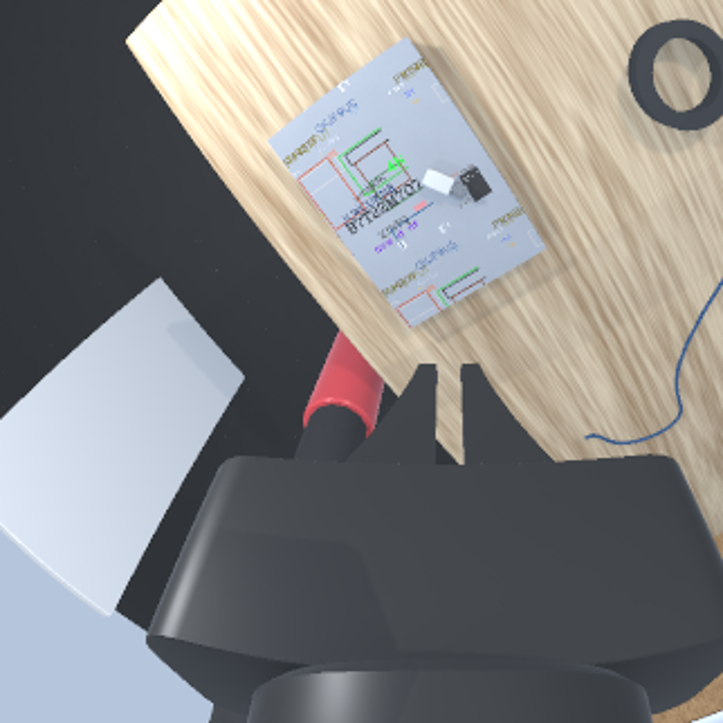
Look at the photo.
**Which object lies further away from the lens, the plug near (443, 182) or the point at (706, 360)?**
It would be the point at (706, 360).

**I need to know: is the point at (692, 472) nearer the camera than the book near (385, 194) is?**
No.

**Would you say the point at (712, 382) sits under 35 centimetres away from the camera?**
No.

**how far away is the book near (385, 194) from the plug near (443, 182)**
Approximately 5.9 centimetres.

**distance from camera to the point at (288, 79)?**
Roughly 41.8 centimetres.

